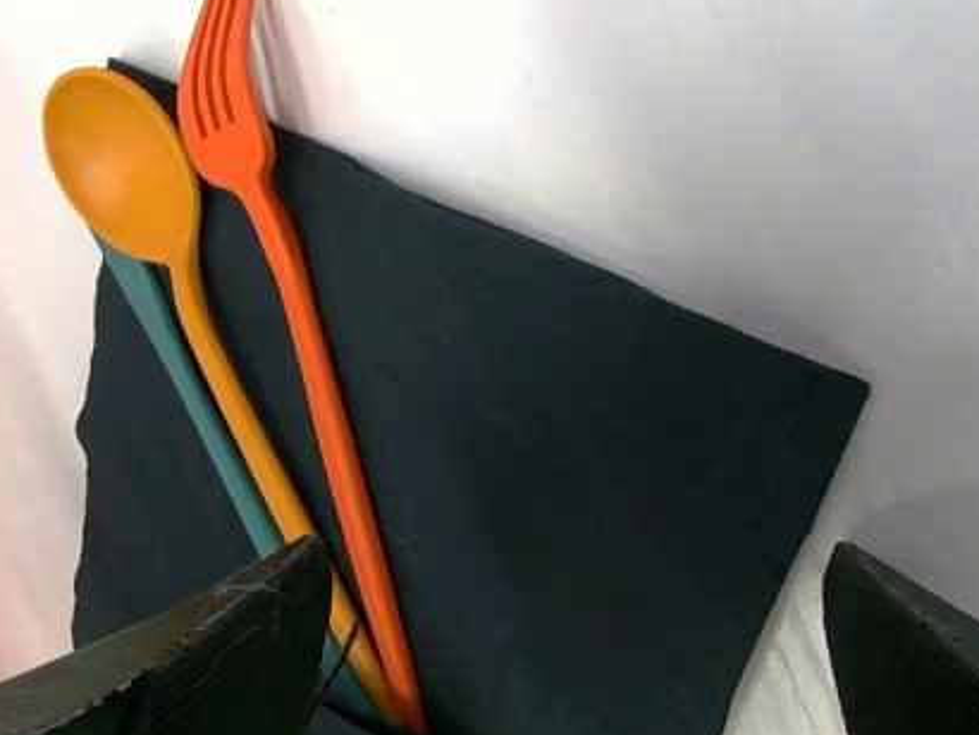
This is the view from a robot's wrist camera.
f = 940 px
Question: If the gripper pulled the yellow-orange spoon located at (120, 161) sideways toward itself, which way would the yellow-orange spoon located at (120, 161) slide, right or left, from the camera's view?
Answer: right

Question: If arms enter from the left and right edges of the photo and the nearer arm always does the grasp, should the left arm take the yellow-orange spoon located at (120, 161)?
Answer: yes

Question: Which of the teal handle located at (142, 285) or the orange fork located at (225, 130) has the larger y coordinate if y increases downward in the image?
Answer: the teal handle

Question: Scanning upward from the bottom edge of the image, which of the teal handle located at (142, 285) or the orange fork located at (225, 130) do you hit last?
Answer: the orange fork

